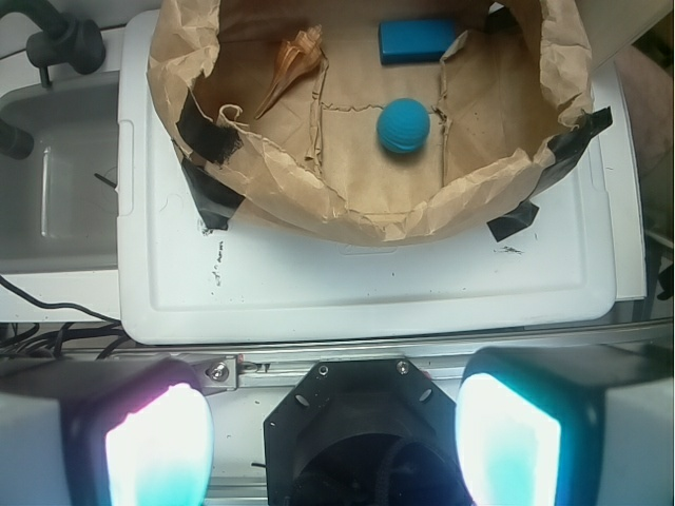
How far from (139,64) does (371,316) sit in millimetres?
304

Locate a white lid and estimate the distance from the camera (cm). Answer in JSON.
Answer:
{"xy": [369, 286], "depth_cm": 28.1}

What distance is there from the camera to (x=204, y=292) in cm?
28.5

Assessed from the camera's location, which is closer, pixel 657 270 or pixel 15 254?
pixel 657 270

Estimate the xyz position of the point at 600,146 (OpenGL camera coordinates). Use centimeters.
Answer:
(24.6, 9.9, -28.6)

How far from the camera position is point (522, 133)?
10.87 inches

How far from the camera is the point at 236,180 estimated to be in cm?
17.6

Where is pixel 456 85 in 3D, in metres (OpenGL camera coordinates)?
(0.114, 0.145, -0.286)

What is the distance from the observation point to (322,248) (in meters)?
0.284

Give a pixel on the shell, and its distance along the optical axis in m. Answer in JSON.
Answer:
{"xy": [290, 65], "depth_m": 0.268}

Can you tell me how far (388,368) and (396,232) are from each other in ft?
0.446

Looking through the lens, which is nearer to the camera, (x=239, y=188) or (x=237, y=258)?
(x=239, y=188)

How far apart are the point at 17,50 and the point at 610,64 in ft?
1.953

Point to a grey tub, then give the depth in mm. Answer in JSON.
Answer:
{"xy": [58, 179], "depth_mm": 337}

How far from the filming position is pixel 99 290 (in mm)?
305

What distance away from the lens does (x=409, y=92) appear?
28.8cm

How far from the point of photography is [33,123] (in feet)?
1.107

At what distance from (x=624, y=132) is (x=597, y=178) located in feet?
0.185

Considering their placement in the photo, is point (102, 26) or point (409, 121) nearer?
point (409, 121)

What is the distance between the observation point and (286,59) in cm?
26.2
